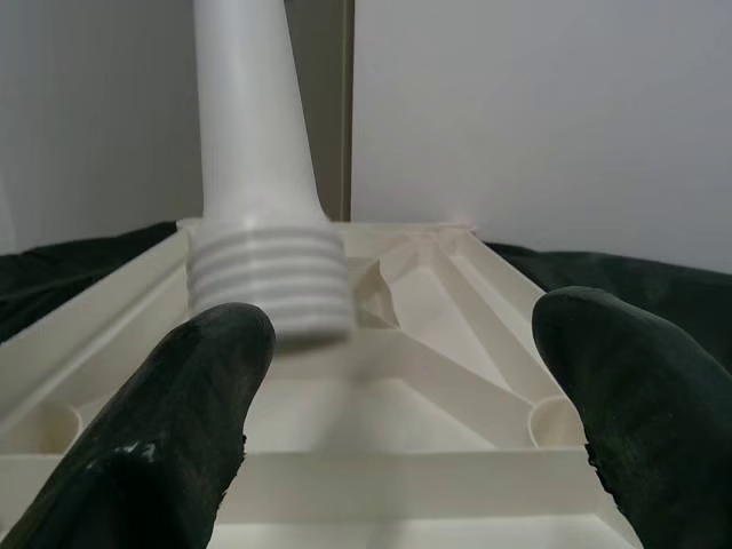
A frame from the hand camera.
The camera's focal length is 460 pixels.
Q1. Compared with point column 146, row 459, is point column 555, row 319 farther from the camera?
a) Yes
b) No
A1. a

Q2. what depth is point column 603, row 319 at
a) 4.5cm
b) 7.7cm
A2. b

Q3. I'd like the distance from the camera to point column 631, row 446.
a) 13.3cm
b) 3.8cm
c) 2.0cm
d) 7.1cm
A3. d

Q4. Where along the depth axis is point column 639, row 342, counting from the camera?
a) 6.9cm
b) 12.0cm
c) 21.0cm
A4. a

Q5. Tell me the distance from the viewpoint to point column 604, row 355.
a) 13.4cm
b) 7.5cm
c) 4.2cm
A5. b

Q6. Along the viewing direction, how far away is point column 112, row 411?
a) 16.1cm
b) 6.3cm
c) 10.1cm
A6. b

Q7. I'm wondering how far point column 603, row 319 is from point column 555, row 319.
a) 1.5cm
b) 2.7cm
A7. a

